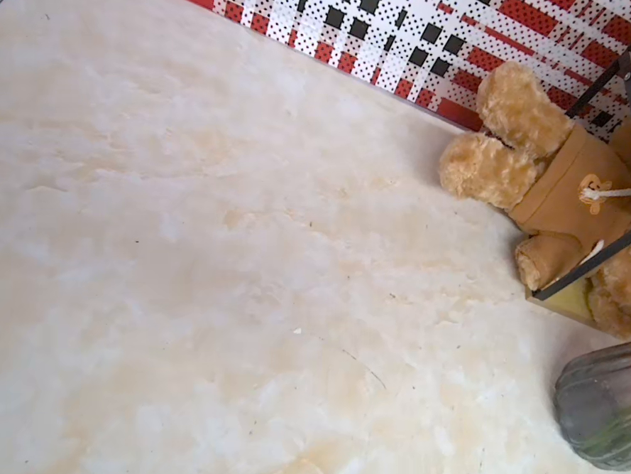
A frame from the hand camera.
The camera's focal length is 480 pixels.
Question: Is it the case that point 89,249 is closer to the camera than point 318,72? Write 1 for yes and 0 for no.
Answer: 1

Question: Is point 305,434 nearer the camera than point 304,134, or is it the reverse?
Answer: Point 305,434 is closest.

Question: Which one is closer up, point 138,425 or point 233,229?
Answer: Point 138,425 sits closer.

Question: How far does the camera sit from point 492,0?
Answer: 51.9 centimeters or so.

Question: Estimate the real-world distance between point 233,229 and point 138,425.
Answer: They're about 16.5 centimeters apart.

